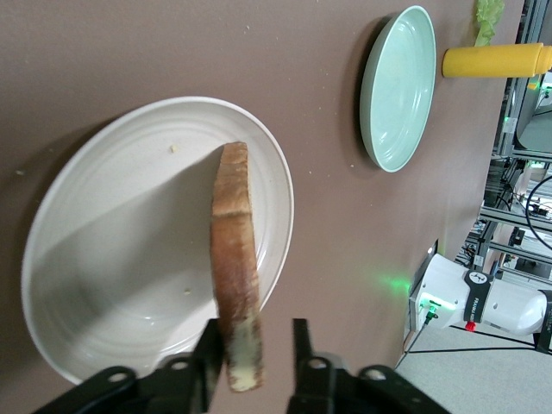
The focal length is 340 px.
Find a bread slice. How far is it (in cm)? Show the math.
Location: (233, 239)
Edge pixels: (212, 269), (255, 265)
Size in pixels = √((255 − 212)² + (269 − 265)²) = 43 px
Real size ≈ 1.9 cm
Depth = focal length × real size ÷ size in pixels = 340 × 1.9 ÷ 43 = 15.0 cm
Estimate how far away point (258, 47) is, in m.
0.26
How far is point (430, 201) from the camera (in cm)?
75.2
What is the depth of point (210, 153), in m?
0.24
